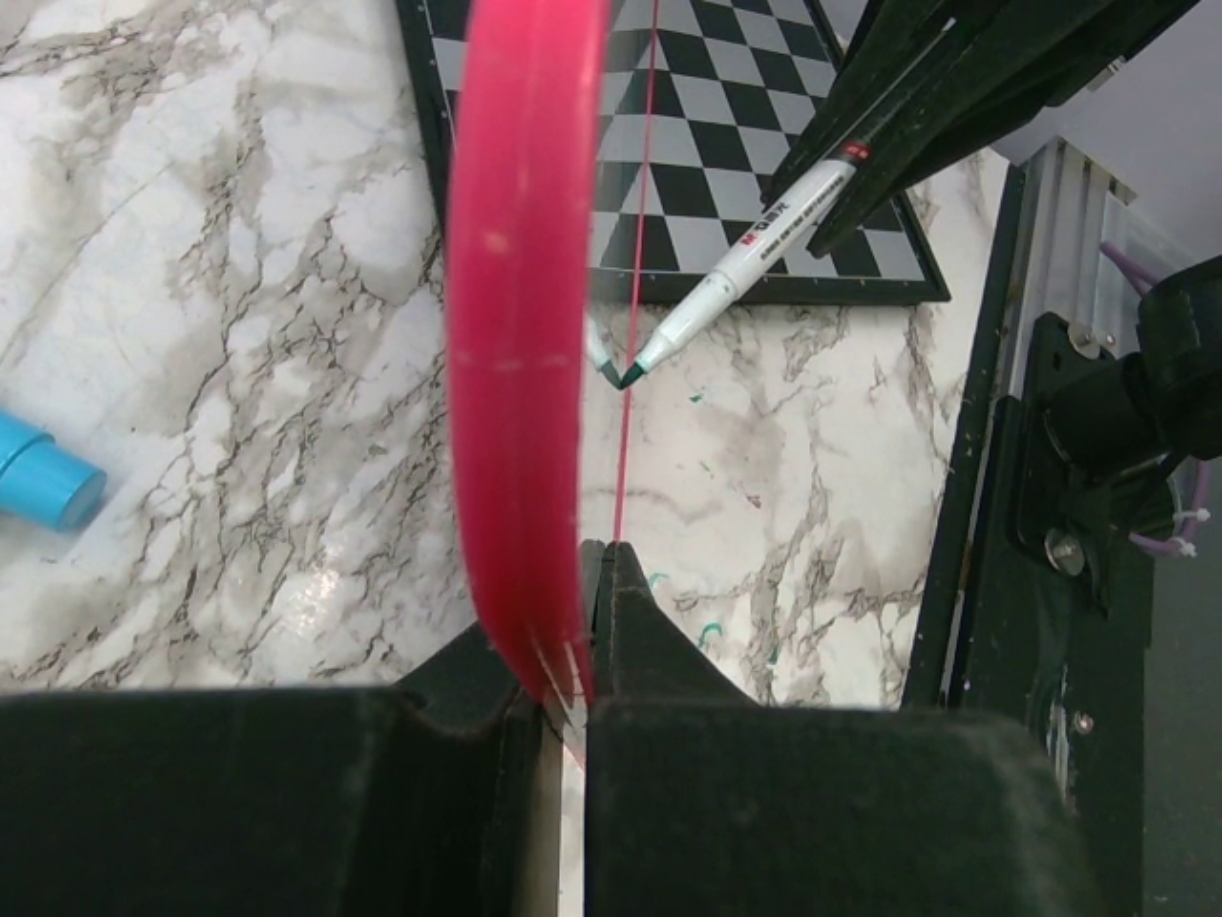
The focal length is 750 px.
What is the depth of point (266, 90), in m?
0.360
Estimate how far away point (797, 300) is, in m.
0.426
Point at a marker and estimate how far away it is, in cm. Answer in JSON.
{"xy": [804, 205], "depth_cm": 17.7}
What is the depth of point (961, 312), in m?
0.505
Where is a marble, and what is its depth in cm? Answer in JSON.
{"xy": [222, 291], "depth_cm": 31.4}
